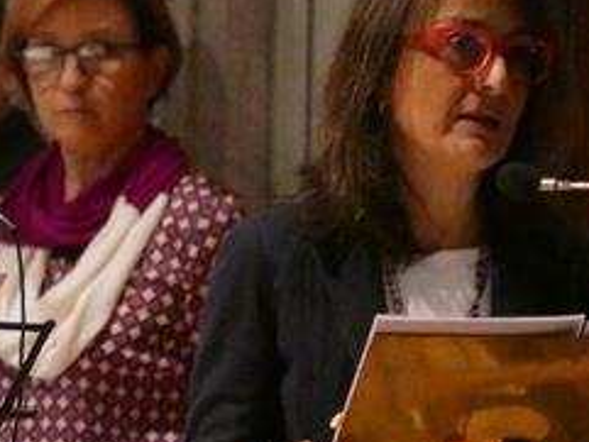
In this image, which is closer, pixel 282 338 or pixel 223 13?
pixel 282 338

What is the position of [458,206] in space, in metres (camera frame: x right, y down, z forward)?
(0.21, -0.02, 8.52)

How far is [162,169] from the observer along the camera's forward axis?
10326 mm

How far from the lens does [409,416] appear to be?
733cm

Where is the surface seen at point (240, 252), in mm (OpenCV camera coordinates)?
(-69, 41, 8377)

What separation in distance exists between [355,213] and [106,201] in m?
1.98

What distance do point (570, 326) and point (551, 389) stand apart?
14cm

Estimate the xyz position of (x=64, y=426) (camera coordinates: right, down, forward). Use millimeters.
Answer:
(-354, 316, 10020)

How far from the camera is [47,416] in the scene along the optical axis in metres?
10.1

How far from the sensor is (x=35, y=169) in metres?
10.6

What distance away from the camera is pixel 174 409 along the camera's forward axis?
32.9 ft

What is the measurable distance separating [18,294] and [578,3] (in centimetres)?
202

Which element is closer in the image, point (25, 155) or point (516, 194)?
point (516, 194)

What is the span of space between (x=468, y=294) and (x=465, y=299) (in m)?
0.01

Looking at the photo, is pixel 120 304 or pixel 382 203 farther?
pixel 120 304

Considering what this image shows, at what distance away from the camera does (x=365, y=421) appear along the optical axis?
7315 mm

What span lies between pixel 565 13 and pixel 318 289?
3.79 meters

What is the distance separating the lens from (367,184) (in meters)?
8.45

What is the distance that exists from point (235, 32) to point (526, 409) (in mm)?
4262

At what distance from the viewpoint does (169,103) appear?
11591mm

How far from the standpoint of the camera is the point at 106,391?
32.8ft
